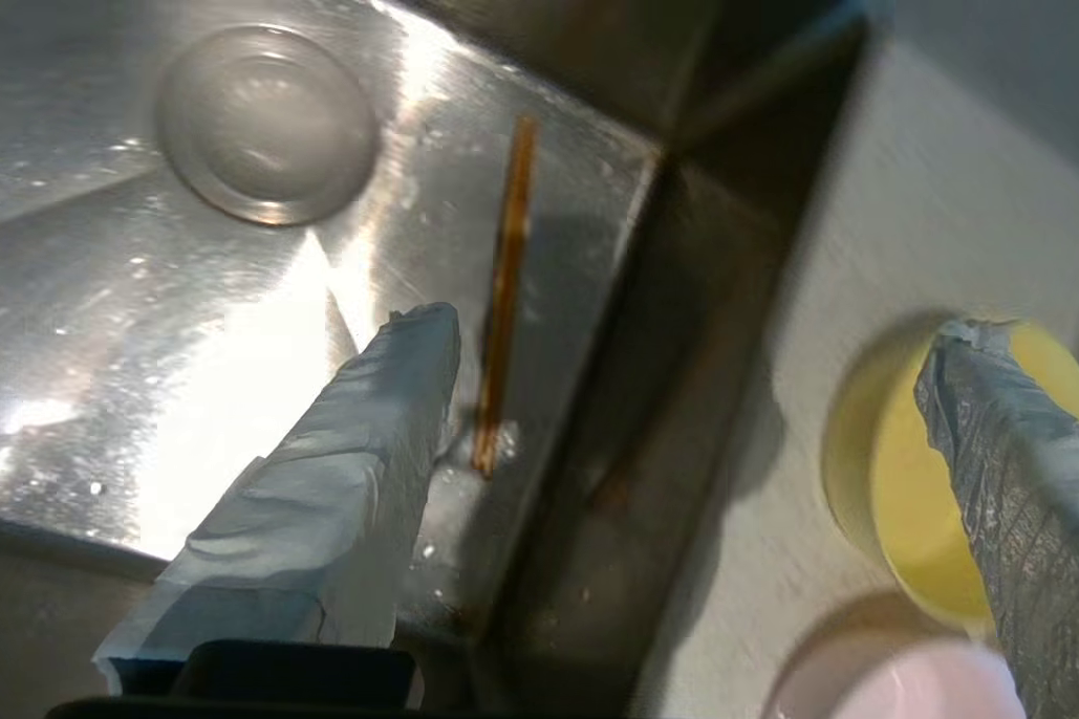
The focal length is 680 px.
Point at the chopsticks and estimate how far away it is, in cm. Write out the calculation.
Location: (508, 283)
Edges: (480, 474), (528, 116)
Size in pixels = sqrt((528 - 480)^2 + (474 - 116)^2) = 361 px
Real size: about 24.7 cm
Depth = focal length * real size / size in pixels = 680 * 24.7 / 361 = 46.5 cm
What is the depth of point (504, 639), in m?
0.422
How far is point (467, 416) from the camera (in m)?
0.450
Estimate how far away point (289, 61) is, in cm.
41.6
